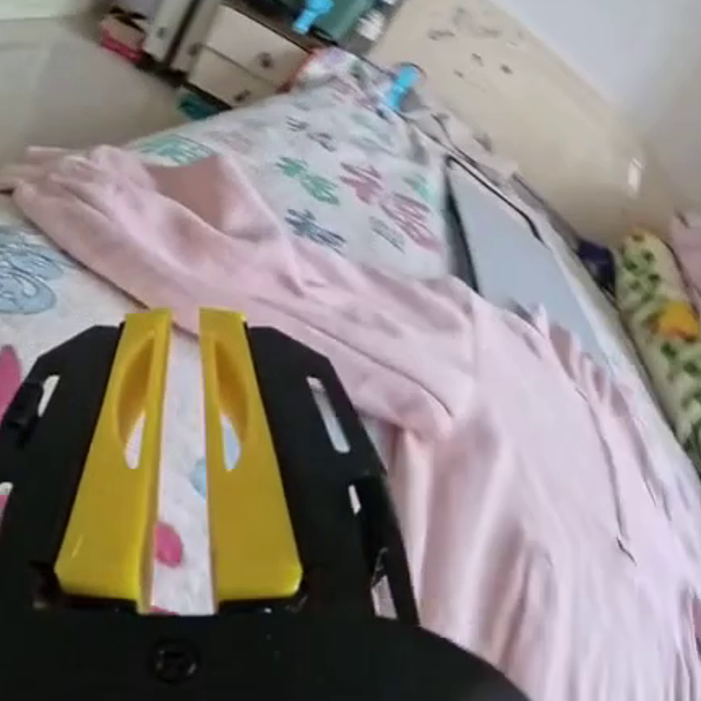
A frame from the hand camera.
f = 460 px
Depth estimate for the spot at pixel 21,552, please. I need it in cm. approx. 5.4 cm
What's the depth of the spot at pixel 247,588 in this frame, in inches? approx. 2.5 in
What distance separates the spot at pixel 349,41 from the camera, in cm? approx. 260.3 cm
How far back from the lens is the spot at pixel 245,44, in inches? approx. 86.7 in
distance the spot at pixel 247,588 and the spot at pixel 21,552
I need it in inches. approx. 1.4 in
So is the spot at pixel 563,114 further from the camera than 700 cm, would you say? no
